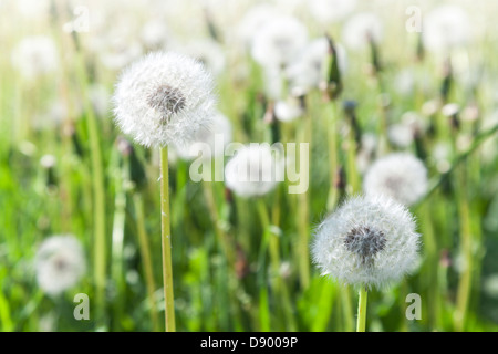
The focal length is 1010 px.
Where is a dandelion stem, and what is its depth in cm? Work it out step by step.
Pixel: (96, 193)
Edge pixels: (81, 53), (103, 319)
Span in pixels = √((103 - 81)² + (319 - 53)²) = 267 px
Real span ≈ 18.3 cm
Depth = focal length × real span / span in pixels = 1010 × 18.3 / 267 = 69.2 cm
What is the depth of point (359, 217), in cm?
43.5
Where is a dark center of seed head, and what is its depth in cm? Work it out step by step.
Pixel: (365, 242)
Edge pixels: (345, 239), (384, 247)
Span in pixels = √((384 - 345)² + (247 - 239)²) = 40 px
Real span ≈ 1.7 cm
Depth = focal length × real span / span in pixels = 1010 × 1.7 / 40 = 42.9 cm
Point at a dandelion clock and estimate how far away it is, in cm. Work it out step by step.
Pixel: (164, 123)
Edge pixels: (164, 52), (166, 329)
Span in pixels = √((166 - 164)² + (329 - 52)²) = 277 px
Real span ≈ 12.3 cm
Depth = focal length × real span / span in pixels = 1010 × 12.3 / 277 = 44.8 cm
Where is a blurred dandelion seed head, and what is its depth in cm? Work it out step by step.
Pixel: (397, 178)
Edge pixels: (365, 176), (426, 179)
Span in pixels = √((426 - 365)² + (179 - 176)²) = 61 px
Real span ≈ 4.0 cm
Depth = focal length × real span / span in pixels = 1010 × 4.0 / 61 = 66.2 cm
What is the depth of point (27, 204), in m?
0.874
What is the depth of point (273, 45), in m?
0.782
